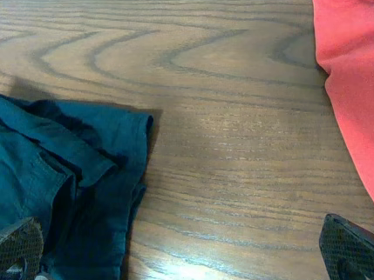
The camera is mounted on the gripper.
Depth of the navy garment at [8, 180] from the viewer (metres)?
Around 0.291 m.
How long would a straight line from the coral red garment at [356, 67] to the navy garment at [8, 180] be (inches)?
Around 14.6 in.
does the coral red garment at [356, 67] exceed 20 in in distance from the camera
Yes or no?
No.
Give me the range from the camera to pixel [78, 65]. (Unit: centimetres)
Around 38.1 cm.
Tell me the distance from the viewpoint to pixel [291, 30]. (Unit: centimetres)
Around 32.0 cm.
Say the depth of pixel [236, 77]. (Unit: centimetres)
Around 32.4 cm.
